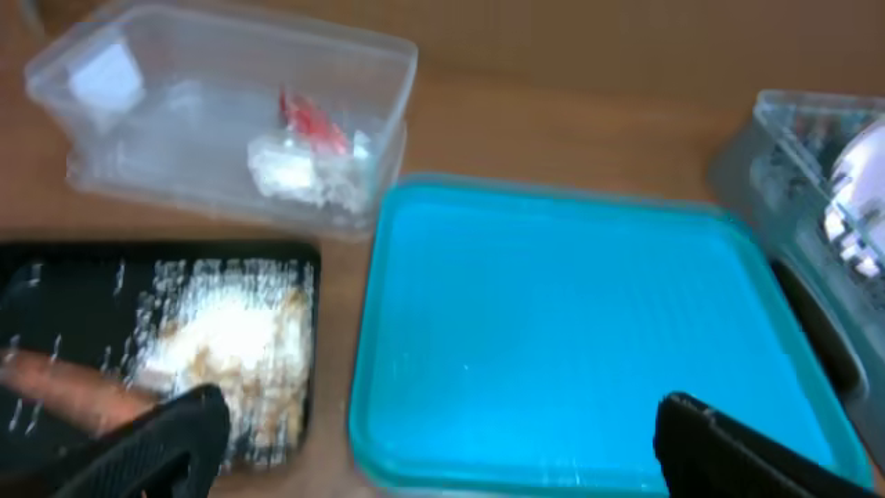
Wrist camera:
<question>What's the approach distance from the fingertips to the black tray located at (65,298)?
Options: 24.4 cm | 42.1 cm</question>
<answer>24.4 cm</answer>
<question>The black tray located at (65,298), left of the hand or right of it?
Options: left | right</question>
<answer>left</answer>
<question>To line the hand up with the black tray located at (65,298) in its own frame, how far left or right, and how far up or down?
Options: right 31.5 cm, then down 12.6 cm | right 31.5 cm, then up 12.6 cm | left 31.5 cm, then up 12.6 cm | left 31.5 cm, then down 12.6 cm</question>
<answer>left 31.5 cm, then down 12.6 cm</answer>
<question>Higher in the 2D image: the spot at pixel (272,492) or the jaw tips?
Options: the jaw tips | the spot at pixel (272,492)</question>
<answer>the jaw tips</answer>
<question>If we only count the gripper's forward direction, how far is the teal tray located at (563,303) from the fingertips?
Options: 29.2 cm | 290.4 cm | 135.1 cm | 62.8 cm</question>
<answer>29.2 cm</answer>
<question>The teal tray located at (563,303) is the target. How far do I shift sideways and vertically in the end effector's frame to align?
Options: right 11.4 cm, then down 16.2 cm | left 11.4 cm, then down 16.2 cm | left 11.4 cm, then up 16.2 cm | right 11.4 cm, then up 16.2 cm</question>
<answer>right 11.4 cm, then down 16.2 cm</answer>
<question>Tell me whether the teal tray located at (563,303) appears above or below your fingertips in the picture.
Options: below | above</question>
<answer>above</answer>
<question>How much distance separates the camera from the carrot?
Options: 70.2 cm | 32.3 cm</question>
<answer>32.3 cm</answer>
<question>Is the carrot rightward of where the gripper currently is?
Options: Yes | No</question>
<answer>No</answer>
